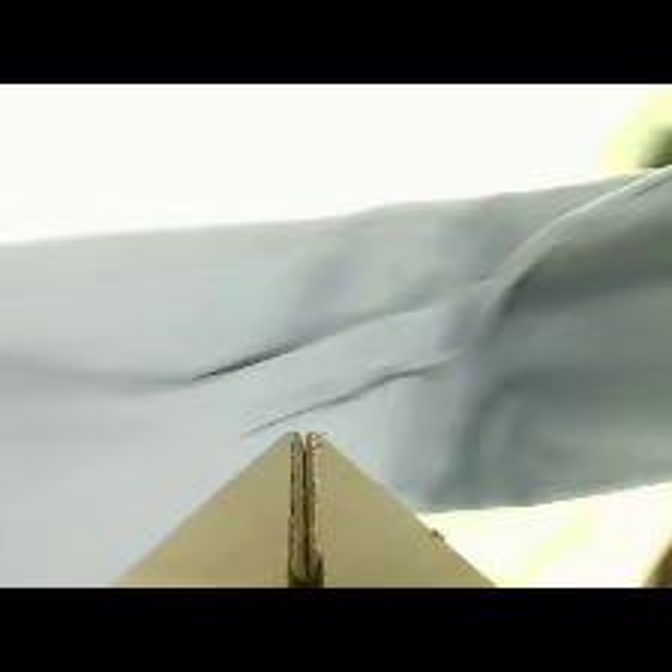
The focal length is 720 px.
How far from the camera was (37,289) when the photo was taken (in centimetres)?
28.0

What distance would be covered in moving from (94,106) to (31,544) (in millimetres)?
177

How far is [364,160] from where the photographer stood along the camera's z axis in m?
0.361

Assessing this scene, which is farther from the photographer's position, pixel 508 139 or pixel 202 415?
pixel 508 139

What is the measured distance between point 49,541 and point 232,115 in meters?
0.197

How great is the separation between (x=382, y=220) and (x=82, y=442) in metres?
0.185

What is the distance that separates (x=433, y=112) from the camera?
1.255ft

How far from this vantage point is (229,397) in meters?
0.338

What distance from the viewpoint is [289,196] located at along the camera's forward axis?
0.340m

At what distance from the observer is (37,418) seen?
0.288 meters

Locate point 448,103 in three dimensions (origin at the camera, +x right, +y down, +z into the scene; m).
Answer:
(0.073, -0.132, 0.388)

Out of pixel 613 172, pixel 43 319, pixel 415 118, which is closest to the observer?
pixel 43 319

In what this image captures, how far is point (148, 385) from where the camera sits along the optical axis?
0.314 metres

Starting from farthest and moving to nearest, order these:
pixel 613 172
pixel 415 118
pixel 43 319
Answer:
pixel 613 172 → pixel 415 118 → pixel 43 319

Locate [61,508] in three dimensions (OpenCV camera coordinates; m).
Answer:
(-0.104, 0.067, 0.299)

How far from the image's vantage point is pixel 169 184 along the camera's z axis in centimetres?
30.4

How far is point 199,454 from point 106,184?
127mm

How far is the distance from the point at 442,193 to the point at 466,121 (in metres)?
0.042

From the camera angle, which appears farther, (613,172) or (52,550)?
(613,172)

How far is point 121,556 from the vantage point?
1.044ft

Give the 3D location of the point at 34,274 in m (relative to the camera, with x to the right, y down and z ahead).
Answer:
(-0.107, -0.028, 0.278)

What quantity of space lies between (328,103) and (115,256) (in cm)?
12.8

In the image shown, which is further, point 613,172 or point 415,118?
point 613,172
